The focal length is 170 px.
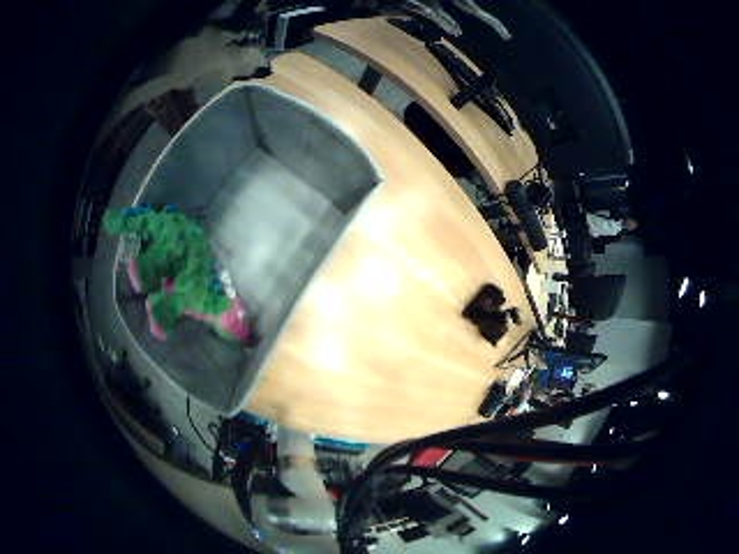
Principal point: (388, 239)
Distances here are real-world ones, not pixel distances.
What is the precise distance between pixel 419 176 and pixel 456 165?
1.700 ft

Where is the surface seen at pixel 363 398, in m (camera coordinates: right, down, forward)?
(-0.054, 0.345, 0.328)

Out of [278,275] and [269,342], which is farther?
[278,275]

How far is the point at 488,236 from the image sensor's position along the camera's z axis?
1.660 feet

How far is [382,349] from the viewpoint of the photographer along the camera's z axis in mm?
350

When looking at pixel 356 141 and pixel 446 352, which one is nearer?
pixel 356 141

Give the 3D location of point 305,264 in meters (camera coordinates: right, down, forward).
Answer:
(-0.138, 0.023, 0.281)

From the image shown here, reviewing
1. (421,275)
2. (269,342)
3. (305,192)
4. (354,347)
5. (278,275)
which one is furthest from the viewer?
(421,275)

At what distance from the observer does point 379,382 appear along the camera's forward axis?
1.135 ft

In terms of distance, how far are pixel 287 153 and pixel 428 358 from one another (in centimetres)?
53.9

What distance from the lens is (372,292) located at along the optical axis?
0.344m

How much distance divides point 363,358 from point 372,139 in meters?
0.478

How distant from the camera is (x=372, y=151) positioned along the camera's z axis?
346mm

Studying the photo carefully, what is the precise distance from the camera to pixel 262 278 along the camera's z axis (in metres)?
0.249

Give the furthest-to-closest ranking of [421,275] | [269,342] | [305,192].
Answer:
1. [421,275]
2. [305,192]
3. [269,342]

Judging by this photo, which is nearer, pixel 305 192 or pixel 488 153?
pixel 305 192

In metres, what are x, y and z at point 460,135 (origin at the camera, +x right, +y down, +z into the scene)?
(0.195, -0.306, 0.384)

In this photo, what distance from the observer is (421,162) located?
39.9cm

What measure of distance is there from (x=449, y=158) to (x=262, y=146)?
77.7cm

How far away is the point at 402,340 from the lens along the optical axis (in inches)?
14.62

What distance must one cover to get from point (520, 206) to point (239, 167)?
27.57 inches

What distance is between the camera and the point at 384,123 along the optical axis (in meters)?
0.358

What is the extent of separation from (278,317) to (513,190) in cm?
63.1
